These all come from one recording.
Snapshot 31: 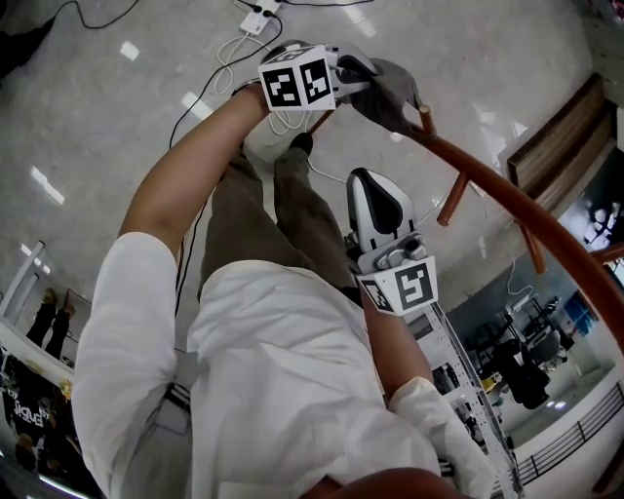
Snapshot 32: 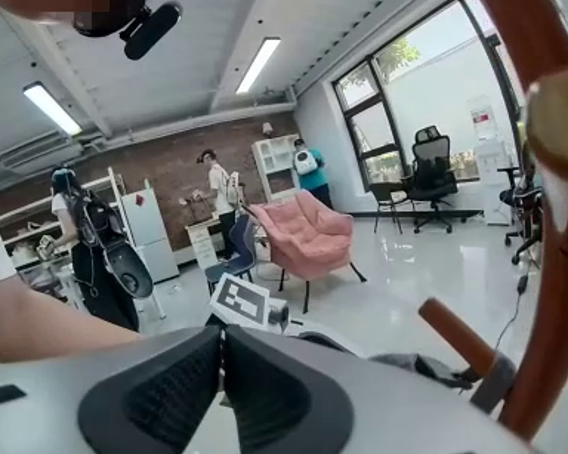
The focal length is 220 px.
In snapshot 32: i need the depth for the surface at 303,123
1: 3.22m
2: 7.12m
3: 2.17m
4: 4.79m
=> 4
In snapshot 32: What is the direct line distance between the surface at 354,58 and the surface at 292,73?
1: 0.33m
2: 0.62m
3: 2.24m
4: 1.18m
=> 4
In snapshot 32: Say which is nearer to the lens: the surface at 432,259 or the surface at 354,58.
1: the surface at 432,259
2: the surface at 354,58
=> 1
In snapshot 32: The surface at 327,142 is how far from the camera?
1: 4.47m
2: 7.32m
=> 1
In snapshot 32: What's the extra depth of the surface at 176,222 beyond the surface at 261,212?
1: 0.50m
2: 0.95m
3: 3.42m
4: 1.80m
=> 4
